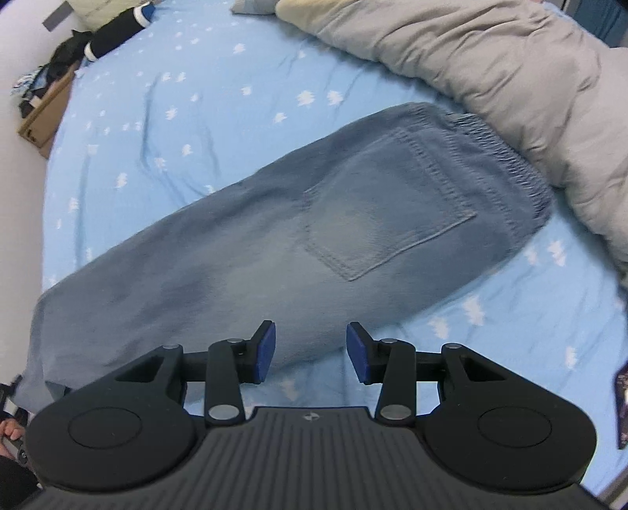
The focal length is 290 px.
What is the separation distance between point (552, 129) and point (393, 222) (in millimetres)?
258

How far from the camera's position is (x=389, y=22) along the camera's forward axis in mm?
326

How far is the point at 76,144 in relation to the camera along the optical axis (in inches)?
20.24

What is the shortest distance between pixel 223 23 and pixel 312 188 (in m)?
0.612

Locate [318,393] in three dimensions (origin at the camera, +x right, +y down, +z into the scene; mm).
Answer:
(3, 130, 256)

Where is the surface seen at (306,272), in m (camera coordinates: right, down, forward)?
(-0.010, 0.017, 0.302)

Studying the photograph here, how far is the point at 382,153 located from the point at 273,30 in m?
0.462

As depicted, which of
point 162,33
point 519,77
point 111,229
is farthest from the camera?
point 162,33

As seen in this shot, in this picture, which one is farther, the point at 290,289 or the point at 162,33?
the point at 162,33

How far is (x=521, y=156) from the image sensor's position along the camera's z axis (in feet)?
1.049

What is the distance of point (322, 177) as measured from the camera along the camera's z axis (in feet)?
1.083

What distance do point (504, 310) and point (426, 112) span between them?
9.96 inches

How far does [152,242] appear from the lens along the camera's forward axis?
0.339m

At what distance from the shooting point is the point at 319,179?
1.088ft

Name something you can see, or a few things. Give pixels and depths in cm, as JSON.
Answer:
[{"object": "grey duvet", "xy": [510, 70], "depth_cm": 26.3}, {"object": "bed", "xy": [204, 97], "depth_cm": 45.8}]

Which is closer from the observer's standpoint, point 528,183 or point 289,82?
point 528,183

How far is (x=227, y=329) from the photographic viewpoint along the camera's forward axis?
0.951 feet

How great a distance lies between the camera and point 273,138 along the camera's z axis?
1.315ft
